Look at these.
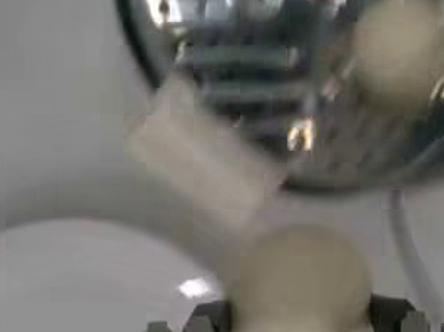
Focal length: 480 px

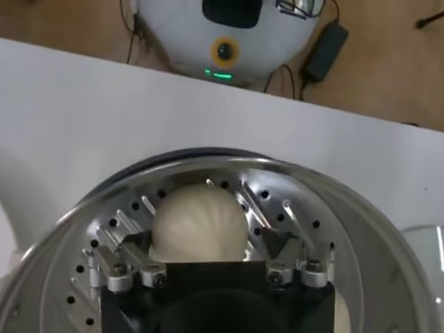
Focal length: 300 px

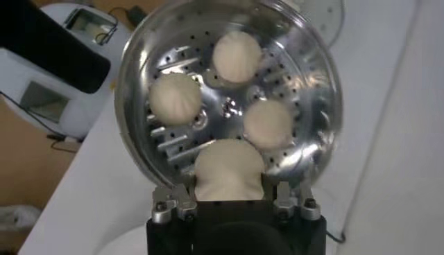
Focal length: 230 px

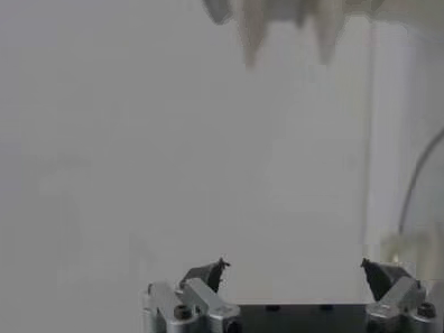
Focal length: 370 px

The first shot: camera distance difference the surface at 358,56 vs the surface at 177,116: 6.5 cm.
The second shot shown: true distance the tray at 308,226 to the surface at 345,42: 115.7 cm.
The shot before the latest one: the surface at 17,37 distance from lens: 65.3 cm.
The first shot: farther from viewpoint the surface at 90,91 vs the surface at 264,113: The surface at 90,91.
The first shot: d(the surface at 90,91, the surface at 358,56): 24.6 cm.
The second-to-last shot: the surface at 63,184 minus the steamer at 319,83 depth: 10.9 cm.
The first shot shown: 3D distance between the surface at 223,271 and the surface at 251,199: 21.1 cm.
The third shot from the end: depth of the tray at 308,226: 25.9 cm.
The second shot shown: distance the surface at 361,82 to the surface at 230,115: 103.0 cm.
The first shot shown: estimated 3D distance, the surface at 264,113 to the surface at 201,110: 7.2 cm.
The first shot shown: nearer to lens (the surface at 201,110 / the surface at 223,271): The surface at 201,110.
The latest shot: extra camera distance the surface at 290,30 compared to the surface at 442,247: 29.3 cm.
